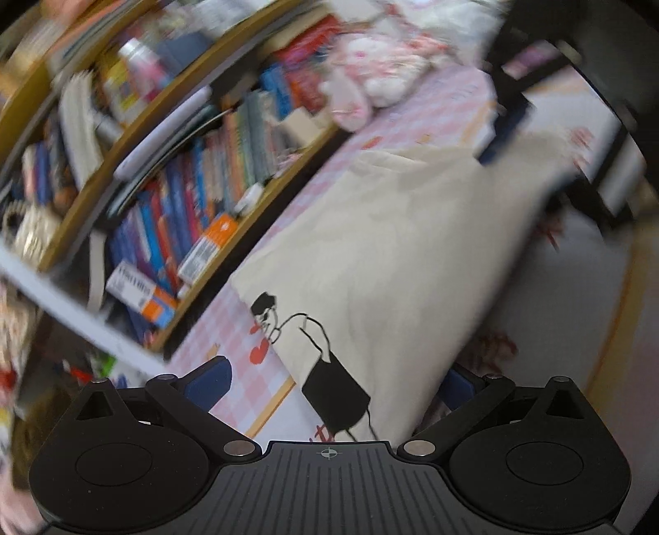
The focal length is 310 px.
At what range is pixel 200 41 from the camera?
1.264 ft

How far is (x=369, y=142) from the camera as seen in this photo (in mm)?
462

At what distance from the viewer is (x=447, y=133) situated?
314mm

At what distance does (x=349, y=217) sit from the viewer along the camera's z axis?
0.957 ft

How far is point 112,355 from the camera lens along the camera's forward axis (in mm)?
540

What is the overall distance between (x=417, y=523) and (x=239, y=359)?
326mm

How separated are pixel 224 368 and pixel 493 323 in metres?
0.141

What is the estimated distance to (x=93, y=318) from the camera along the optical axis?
448mm

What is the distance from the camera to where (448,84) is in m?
0.405

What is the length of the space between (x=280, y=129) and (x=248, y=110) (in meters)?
0.079

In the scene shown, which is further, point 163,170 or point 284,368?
point 163,170

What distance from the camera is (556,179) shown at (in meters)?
0.114

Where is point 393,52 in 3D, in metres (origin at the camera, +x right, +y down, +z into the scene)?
(0.121, -0.444, 0.459)

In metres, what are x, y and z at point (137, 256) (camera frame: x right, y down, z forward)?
(-0.385, -0.055, 0.525)

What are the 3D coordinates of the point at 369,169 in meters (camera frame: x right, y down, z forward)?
(0.042, -0.123, 0.313)

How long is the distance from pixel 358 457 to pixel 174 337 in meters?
0.620

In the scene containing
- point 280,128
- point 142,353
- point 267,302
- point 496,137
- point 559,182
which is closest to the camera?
point 559,182

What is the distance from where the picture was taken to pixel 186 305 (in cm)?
53.6

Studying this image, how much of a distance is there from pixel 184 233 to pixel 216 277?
0.367ft

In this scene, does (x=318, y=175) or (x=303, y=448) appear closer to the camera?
(x=303, y=448)

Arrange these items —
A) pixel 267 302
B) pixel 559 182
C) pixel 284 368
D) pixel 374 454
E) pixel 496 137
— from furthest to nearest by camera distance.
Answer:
1. pixel 267 302
2. pixel 284 368
3. pixel 496 137
4. pixel 559 182
5. pixel 374 454

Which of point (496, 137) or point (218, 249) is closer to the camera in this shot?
point (496, 137)

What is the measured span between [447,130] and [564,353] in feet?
0.982
